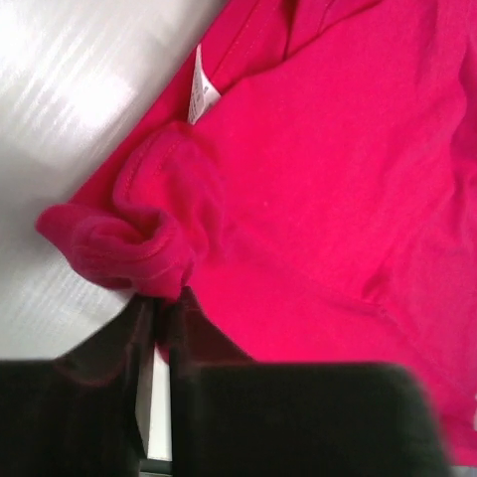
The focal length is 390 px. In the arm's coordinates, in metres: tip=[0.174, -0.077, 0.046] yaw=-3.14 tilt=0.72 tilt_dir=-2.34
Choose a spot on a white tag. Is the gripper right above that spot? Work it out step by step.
White tag: at (206, 94)
Spot straight below the gripper: (136, 263)
Offset right in the picture ~ 0.032 m
Offset up in the picture ~ 0.070 m
Picture right, in the arm's axes = (cos(yaw), sin(yaw)) = (cos(-3.14), sin(-3.14)) = (-1.000, -0.002)
Picture up, in the arm's axes = (-sin(yaw), cos(yaw)) = (0.002, -1.000)
Move = offset right * picture right + offset up * picture up = 0.032 * (-1.000, -0.002) + 0.070 * (0.002, -1.000) = (-0.032, -0.070) m
Goal = tip + move = (0.174, -0.077) + (-0.032, -0.070) = (0.142, -0.147) m
Distance to move = sqrt((-0.032)**2 + (-0.070)**2) = 0.077 m
Lined up (within 0.02 m)? 0.077 >= 0.02, so no
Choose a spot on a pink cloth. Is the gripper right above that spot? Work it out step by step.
Pink cloth: at (325, 211)
Spot straight below the gripper: (136, 263)
Offset right in the picture ~ 0.120 m
Offset up in the picture ~ 0.006 m
Picture right, in the arm's axes = (cos(yaw), sin(yaw)) = (cos(-3.14), sin(-3.14)) = (-1.000, -0.002)
Picture up, in the arm's axes = (-sin(yaw), cos(yaw)) = (0.002, -1.000)
Move = offset right * picture right + offset up * picture up = 0.120 * (-1.000, -0.002) + 0.006 * (0.002, -1.000) = (-0.120, -0.006) m
Goal = tip + move = (0.174, -0.077) + (-0.120, -0.006) = (0.054, -0.083) m
Distance to move = sqrt((-0.120)**2 + (-0.006)**2) = 0.120 m
Lined up (within 0.02 m)? 0.120 >= 0.02, so no
